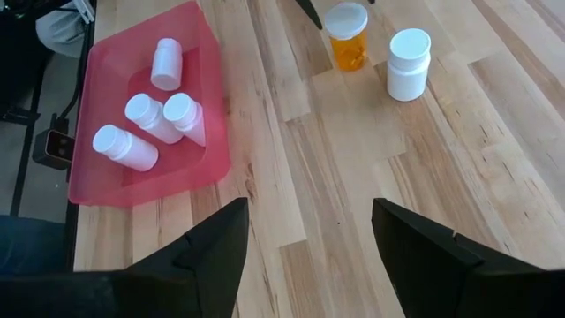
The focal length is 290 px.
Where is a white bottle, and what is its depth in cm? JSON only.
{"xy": [410, 42], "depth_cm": 26.3}
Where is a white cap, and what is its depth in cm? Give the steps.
Pixel: (346, 18)
Endpoints: (325, 20), (367, 20)
Apparent span = 367 - 325 = 42 px
Actual span ≈ 4.5 cm
Depth = focal length · actual span / apparent span = 290 · 4.5 / 42 = 31.1 cm
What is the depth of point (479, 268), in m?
0.058
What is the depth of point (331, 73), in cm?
36.2
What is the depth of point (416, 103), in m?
0.315
